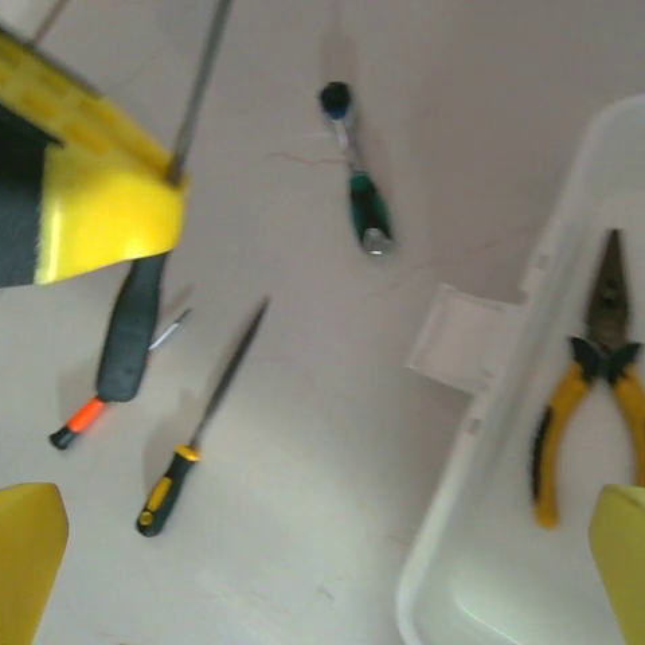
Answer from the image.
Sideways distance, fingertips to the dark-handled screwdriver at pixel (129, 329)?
left by 5.9 cm
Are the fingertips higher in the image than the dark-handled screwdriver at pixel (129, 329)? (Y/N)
N
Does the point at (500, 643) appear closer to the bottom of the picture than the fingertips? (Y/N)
Y
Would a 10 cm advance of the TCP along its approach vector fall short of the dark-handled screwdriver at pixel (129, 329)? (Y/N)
N
